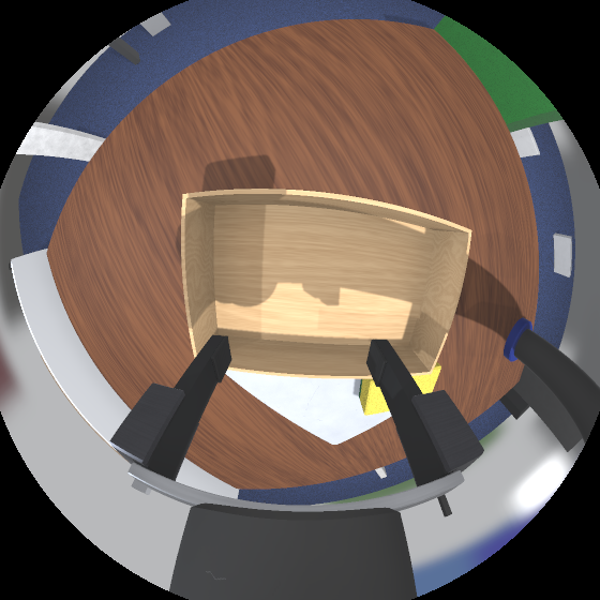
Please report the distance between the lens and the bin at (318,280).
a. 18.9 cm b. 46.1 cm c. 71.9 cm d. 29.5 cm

a

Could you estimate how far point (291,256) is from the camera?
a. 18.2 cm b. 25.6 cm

a

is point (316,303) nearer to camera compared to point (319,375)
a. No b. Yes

a

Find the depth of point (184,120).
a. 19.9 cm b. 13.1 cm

b

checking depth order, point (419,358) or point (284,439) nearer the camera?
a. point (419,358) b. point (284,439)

a

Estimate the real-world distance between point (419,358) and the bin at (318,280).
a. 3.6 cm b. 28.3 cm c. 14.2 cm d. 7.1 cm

c

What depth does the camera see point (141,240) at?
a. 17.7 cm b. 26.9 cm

a

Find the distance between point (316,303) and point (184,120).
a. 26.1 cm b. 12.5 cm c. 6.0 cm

a

